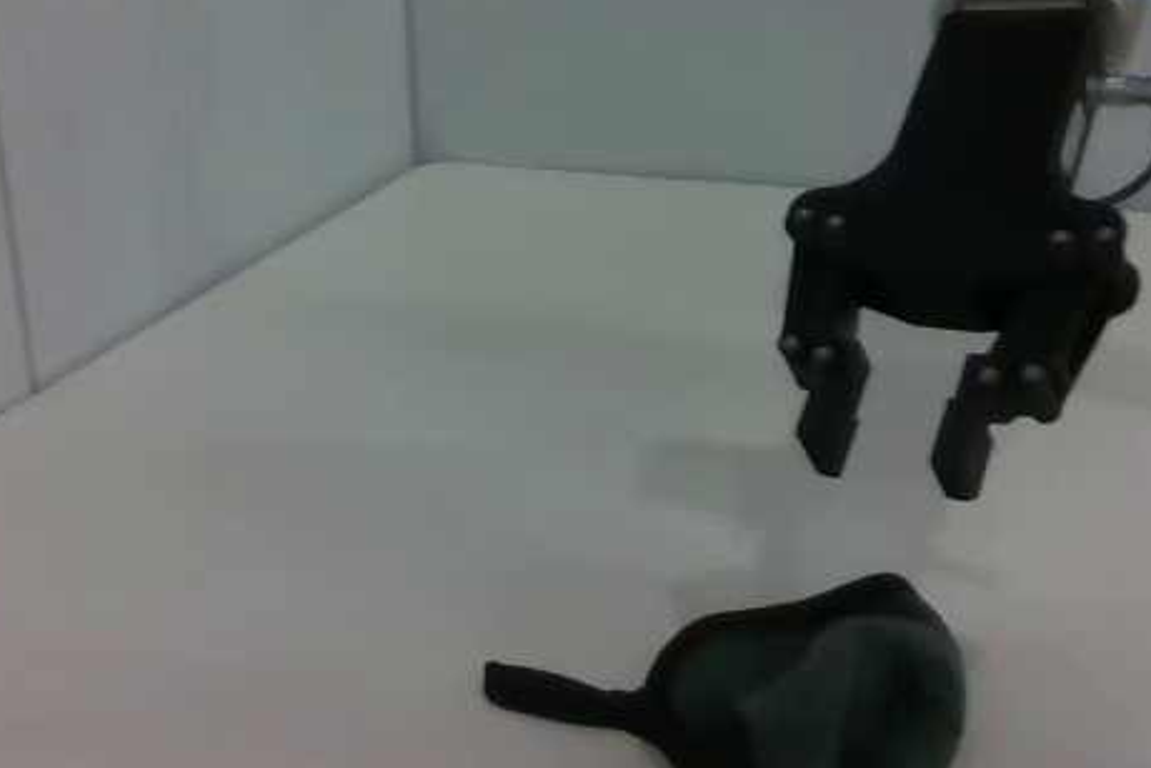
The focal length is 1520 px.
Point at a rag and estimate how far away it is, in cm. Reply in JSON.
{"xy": [806, 709], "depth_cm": 38.7}
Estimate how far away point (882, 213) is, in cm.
42.7
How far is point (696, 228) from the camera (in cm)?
84.1
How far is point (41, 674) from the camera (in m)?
0.453
